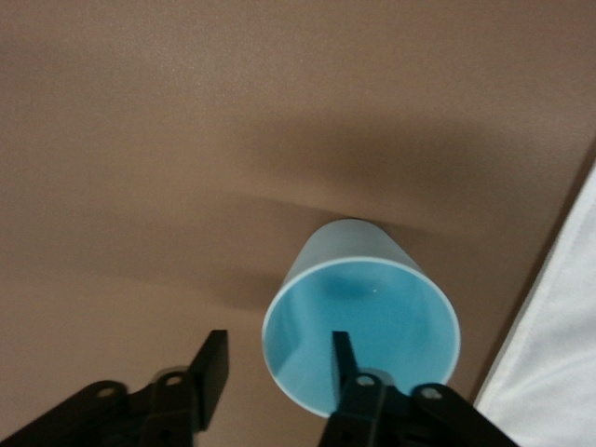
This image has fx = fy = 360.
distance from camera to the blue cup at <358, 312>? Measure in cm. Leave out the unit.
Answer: 22
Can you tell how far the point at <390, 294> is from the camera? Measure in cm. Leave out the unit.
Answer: 21
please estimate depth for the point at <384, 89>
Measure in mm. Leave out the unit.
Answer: 189
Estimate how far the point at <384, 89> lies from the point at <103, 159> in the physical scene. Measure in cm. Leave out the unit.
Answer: 16
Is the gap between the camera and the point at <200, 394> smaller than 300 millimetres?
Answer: yes
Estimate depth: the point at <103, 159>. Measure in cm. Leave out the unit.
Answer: 21
